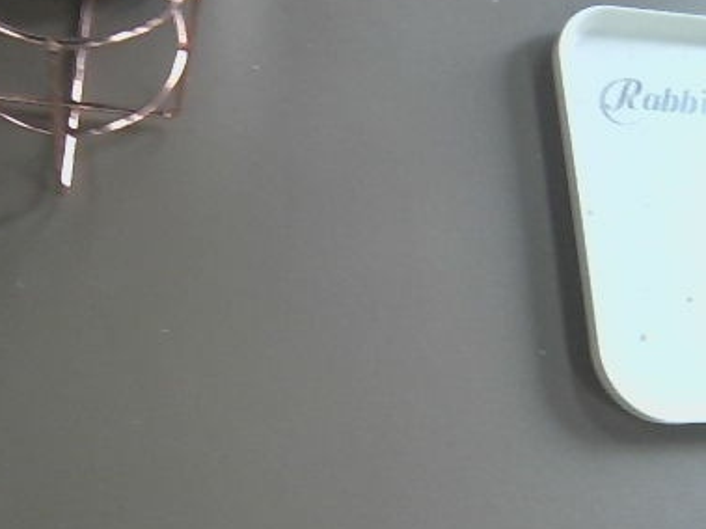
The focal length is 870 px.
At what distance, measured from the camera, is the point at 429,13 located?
44.9 cm

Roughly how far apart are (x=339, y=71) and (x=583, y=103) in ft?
0.426

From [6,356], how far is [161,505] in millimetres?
85

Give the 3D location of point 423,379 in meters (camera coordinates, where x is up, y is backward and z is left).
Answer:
(-0.051, -0.382, -0.031)

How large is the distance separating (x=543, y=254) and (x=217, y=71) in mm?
176

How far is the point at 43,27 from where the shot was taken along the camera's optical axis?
38.7cm

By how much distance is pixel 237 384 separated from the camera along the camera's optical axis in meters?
0.357

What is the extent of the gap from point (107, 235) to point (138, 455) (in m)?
0.093

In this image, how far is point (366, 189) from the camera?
1.329ft

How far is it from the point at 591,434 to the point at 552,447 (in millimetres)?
21

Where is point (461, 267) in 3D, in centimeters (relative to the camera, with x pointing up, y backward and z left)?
(-0.1, -40.6, -5.0)

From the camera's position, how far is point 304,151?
40.2cm

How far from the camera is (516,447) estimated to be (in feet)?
1.259

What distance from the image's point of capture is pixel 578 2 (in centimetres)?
48.0

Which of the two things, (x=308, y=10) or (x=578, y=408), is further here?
(x=308, y=10)

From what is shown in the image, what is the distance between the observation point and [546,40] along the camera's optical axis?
0.466m

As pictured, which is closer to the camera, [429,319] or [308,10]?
[429,319]

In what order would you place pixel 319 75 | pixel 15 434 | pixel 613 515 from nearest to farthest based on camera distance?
pixel 15 434, pixel 613 515, pixel 319 75

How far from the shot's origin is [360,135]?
0.414m

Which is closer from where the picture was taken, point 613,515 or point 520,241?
point 613,515

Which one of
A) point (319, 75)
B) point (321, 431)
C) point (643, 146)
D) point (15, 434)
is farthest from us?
point (643, 146)

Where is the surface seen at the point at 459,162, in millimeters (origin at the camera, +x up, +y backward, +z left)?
(49, -425, -51)

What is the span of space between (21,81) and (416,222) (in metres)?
0.187
